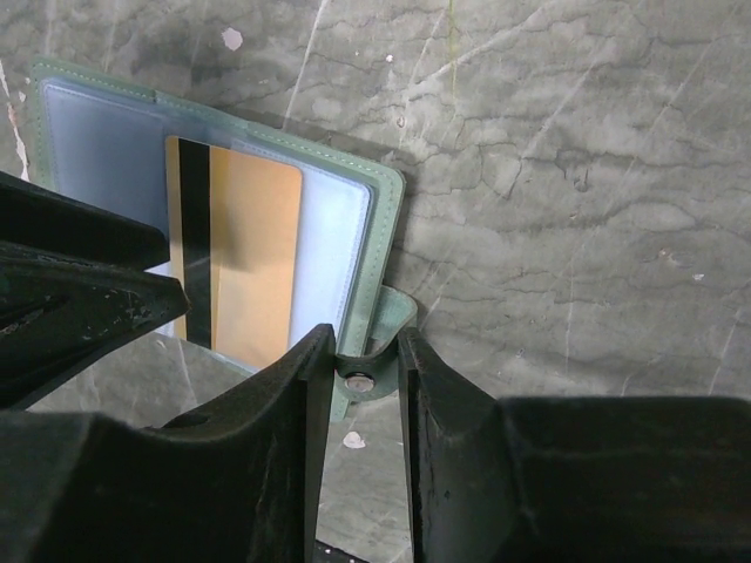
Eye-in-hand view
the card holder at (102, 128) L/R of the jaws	left
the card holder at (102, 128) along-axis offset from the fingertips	0.076 m
